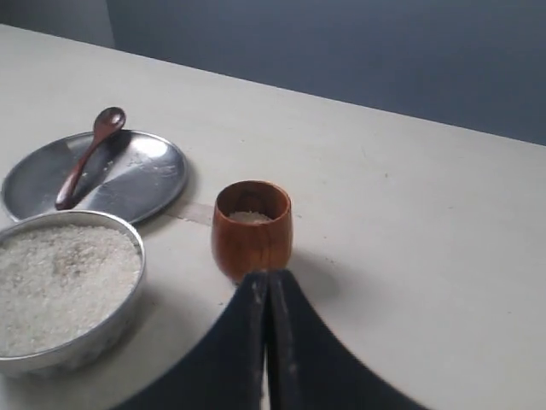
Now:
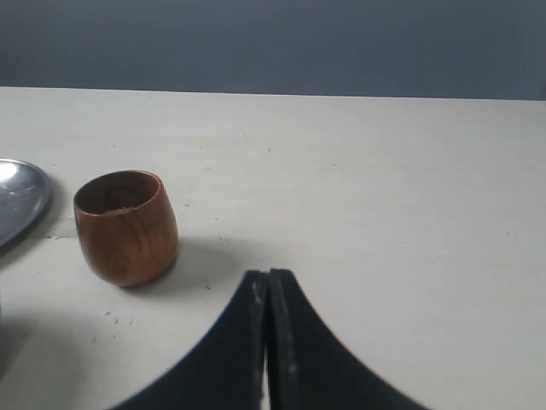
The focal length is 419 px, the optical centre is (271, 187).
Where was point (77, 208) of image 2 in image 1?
[217, 209]
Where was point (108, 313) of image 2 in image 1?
[221, 303]
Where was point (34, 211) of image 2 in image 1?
[174, 192]
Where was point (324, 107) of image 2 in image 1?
[452, 140]
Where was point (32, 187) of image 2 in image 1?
[173, 166]
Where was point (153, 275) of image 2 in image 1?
hidden
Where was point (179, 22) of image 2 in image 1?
[320, 24]
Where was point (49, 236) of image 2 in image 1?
[181, 217]
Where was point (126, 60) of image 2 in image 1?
[262, 51]
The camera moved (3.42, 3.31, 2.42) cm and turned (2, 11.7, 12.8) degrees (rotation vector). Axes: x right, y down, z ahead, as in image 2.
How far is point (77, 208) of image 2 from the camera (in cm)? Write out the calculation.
In image 1: (217, 209)
Lens distortion: small
Corrected for the turn = (217, 209) rotated by (-2, -11.7, -12.8) degrees = (135, 247)
Parallax in x = 135 − 77 = 58 px
Pixels from centre = 135 − 271 = -136 px
Depth = (focal length × move right − pixels from centre × move ahead) / parallax = (419 × 3.42 − (-136) × 2.42) / 58 = (1432.98 − (-329.12)) / 58 = 1762.1 / 58 = 30.4 cm
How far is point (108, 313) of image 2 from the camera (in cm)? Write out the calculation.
In image 1: (221, 303)
Lens distortion: small
Corrected for the turn = (221, 303) rotated by (-2, -11.7, -12.8) degrees = (161, 342)
Parallax in x = 161 − 108 = 53 px
Pixels from centre = 161 − 271 = -110 px
Depth = (focal length × move right − pixels from centre × move ahead) / parallax = (419 × 3.42 − (-110) × 2.42) / 53 = (1432.98 − (-266.2)) / 53 = 1699.18 / 53 = 32.1 cm
